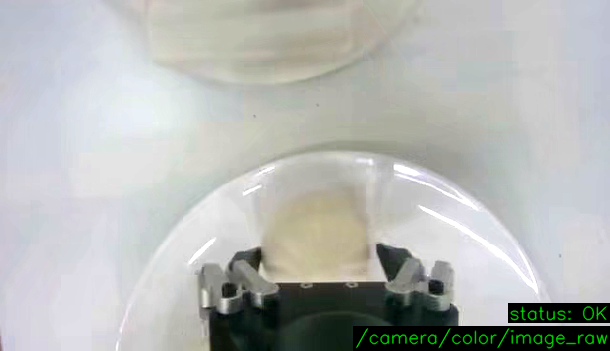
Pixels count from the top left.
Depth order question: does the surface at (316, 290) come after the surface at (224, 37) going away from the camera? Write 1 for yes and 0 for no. 0
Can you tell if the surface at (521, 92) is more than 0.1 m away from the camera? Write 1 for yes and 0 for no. 1
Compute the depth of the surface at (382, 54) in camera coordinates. 0.258 m
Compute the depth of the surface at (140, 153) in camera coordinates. 0.251 m
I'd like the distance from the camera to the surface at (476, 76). 0.256 m
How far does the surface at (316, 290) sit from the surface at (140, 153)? 0.186 m
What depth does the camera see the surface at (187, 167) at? 0.251 m
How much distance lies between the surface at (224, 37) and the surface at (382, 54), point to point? 0.130 m
